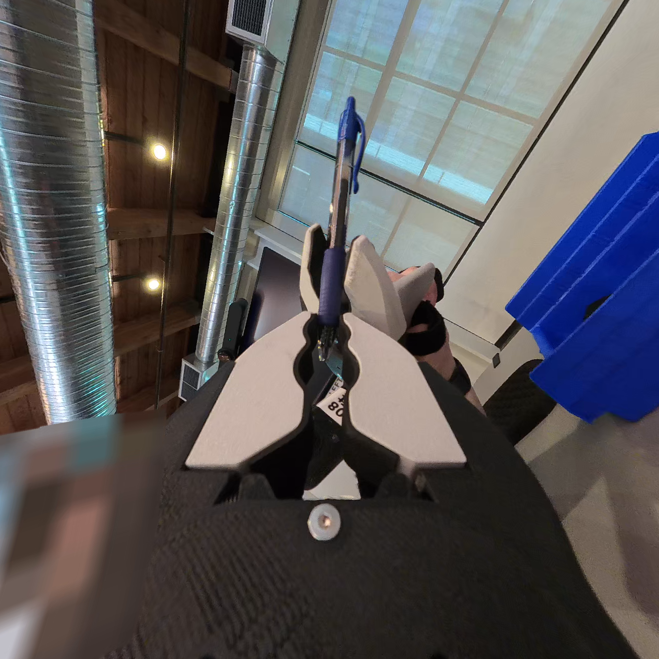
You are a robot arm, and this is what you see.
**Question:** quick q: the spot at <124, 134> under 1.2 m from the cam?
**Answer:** no

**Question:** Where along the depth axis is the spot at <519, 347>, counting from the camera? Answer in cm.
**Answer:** roughly 56.7 cm

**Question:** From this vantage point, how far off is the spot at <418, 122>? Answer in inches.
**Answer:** roughly 94.6 in

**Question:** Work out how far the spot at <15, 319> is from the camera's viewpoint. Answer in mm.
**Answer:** roughly 2130 mm

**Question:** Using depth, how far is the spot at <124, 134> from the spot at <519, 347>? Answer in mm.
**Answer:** roughly 2940 mm

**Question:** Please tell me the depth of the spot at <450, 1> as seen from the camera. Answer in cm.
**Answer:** roughly 207.0 cm

